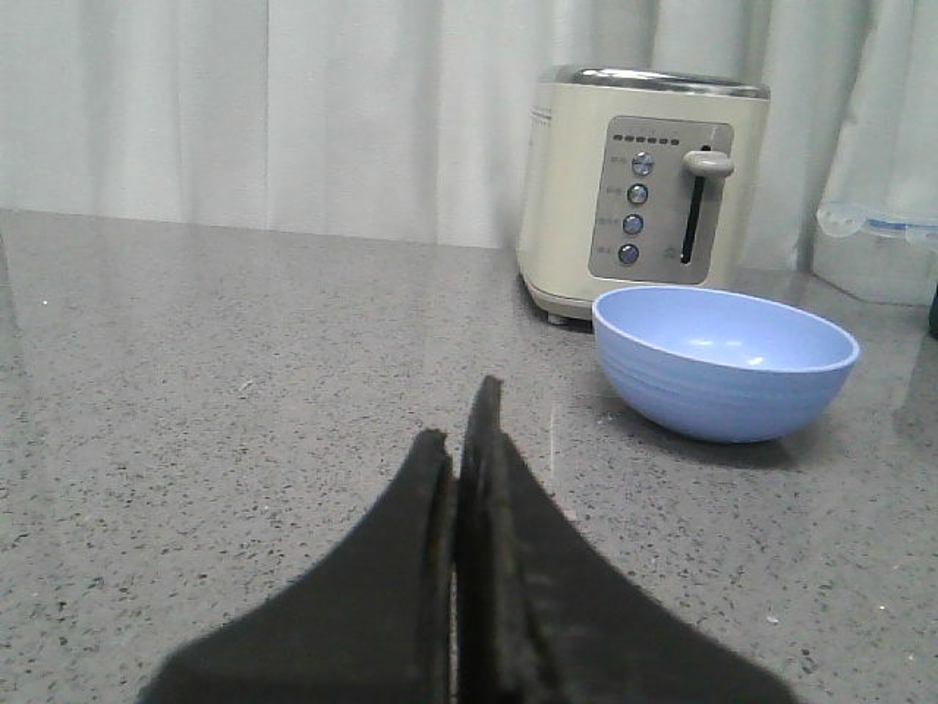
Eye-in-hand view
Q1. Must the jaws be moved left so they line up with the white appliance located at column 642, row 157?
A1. No

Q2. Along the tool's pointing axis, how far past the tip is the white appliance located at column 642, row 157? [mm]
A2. 385

